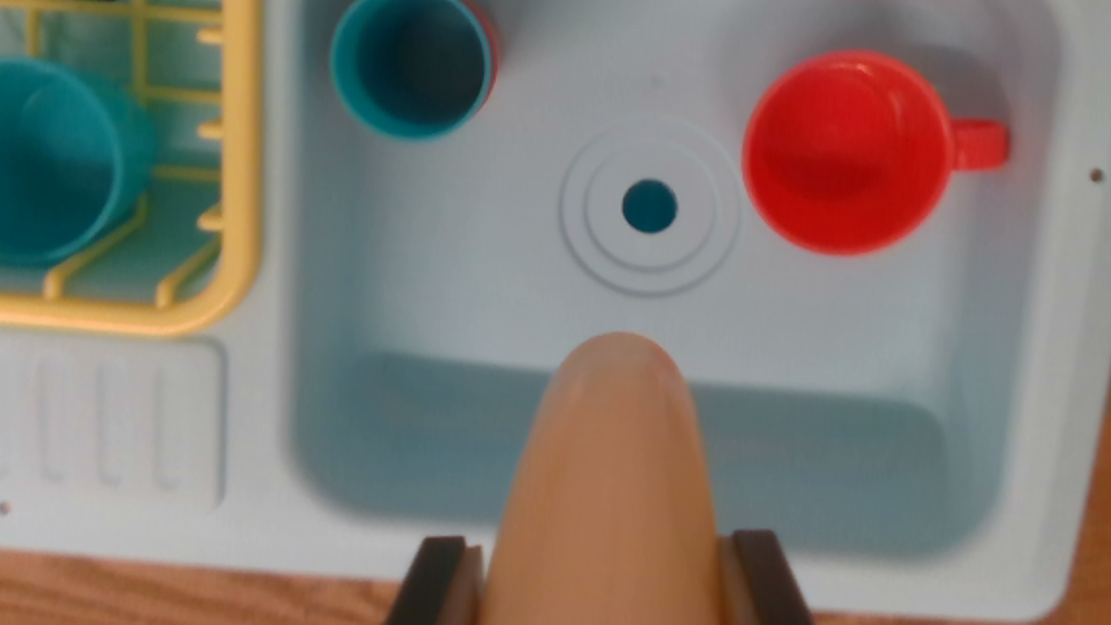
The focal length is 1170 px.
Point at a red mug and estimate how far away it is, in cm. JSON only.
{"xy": [853, 143], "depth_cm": 36.8}
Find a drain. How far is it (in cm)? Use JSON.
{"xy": [652, 190], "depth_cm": 37.9}
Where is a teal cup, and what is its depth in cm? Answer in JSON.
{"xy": [64, 137], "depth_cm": 37.2}
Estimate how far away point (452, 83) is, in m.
0.363
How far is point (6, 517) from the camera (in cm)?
34.4
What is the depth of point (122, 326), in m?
0.320
